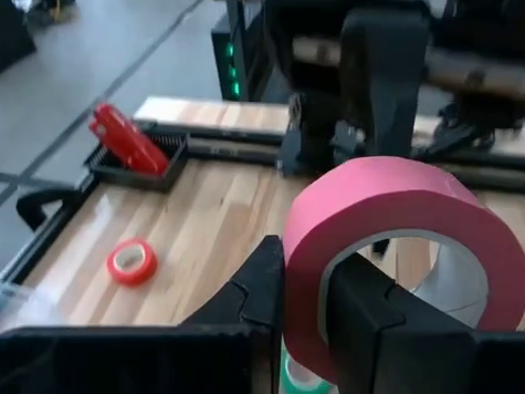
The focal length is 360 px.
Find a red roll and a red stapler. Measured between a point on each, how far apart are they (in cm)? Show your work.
Red roll: pixel (130, 265), depth: about 48.9 cm
Red stapler: pixel (116, 132), depth: about 58.5 cm
Offset across the image: about 20.9 cm
Depth offset = 58.5 - 48.9 = 9.6 cm
Straight-line distance = sqrt(offset across the image^2 + depth offset^2) = sqrt(20.9^2 + 9.6^2) = 23.0 cm
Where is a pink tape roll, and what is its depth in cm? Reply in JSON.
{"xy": [384, 194], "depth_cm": 7.7}
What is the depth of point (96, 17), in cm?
368.8
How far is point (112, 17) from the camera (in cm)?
367.6
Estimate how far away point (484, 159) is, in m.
0.577
